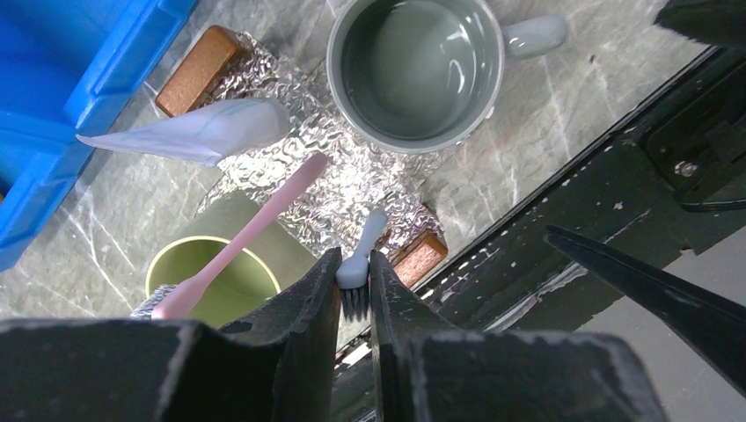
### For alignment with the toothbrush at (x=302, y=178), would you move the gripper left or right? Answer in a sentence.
With respect to the fingers, the toothbrush at (x=302, y=178) is located on the left.

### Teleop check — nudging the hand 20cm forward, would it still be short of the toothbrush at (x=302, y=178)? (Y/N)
N

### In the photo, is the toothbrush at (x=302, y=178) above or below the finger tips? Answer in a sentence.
The toothbrush at (x=302, y=178) appears above the finger tips in the photo.

